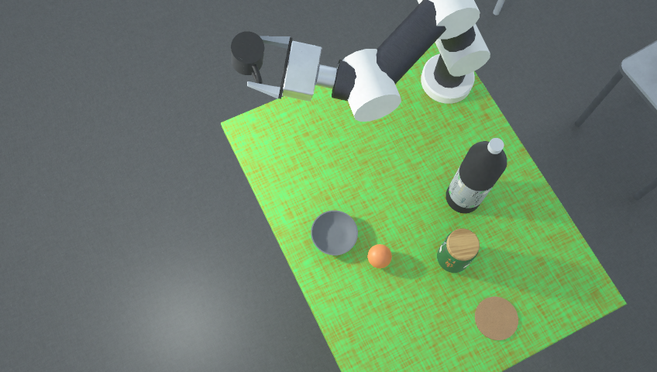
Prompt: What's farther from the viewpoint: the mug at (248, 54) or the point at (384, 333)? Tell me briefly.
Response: The more distant is the point at (384, 333).

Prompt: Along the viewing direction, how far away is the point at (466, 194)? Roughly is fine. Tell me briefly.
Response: About 5 ft.

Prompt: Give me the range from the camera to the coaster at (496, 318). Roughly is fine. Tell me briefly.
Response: 5 ft, roughly.

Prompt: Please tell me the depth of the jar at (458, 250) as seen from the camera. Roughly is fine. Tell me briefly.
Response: 5 ft, roughly.

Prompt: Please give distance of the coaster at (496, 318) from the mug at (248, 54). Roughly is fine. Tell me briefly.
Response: Approximately 3 ft.

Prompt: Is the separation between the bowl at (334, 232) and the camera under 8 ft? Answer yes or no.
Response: Yes.

